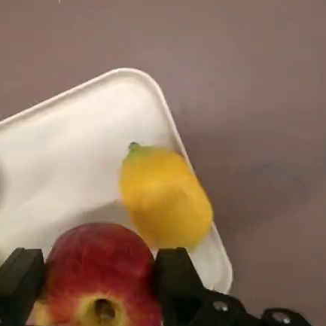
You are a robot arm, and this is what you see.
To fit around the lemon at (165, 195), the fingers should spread 5.5 cm.
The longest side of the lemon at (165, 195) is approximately 9.0 cm.
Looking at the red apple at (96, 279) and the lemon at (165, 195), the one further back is the lemon.
